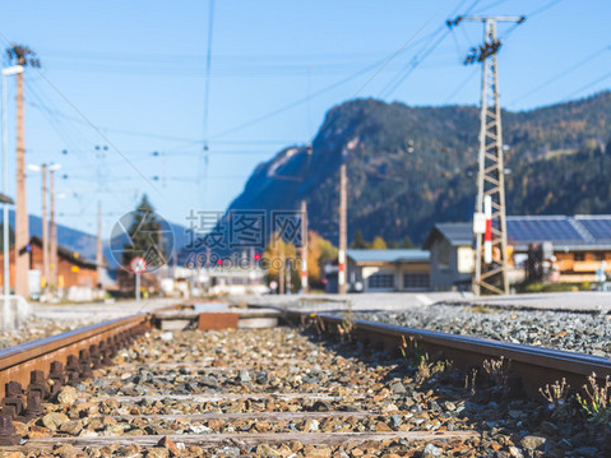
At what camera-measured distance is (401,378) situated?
7.17m

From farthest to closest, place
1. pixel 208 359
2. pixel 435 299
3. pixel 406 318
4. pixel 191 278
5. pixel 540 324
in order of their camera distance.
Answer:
pixel 191 278 > pixel 435 299 > pixel 406 318 > pixel 540 324 > pixel 208 359

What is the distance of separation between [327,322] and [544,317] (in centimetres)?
359

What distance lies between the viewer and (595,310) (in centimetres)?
1566

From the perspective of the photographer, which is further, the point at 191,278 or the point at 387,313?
the point at 191,278

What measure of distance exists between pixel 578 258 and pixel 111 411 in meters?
62.0

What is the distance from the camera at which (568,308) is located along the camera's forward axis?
1738cm

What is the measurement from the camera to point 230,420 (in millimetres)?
5061

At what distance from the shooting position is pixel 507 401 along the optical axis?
551 centimetres

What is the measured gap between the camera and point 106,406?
215 inches

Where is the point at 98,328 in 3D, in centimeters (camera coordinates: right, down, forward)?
(-242, 117, 1034)

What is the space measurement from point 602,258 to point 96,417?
6360 centimetres

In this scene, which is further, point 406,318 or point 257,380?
point 406,318

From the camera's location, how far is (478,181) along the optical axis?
34546 millimetres

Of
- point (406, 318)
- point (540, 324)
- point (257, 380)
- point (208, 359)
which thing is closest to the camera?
point (257, 380)

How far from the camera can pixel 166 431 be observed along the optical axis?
463 centimetres

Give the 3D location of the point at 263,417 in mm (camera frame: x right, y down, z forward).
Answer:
(-243, 1085, 5140)

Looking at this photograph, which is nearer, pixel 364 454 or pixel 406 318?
pixel 364 454

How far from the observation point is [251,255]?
39.9 meters

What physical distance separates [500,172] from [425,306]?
11931 millimetres

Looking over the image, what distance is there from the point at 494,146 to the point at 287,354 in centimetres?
2574

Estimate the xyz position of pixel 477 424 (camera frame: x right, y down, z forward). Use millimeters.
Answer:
(914, 1046, 4912)

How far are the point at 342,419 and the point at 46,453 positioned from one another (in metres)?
1.82
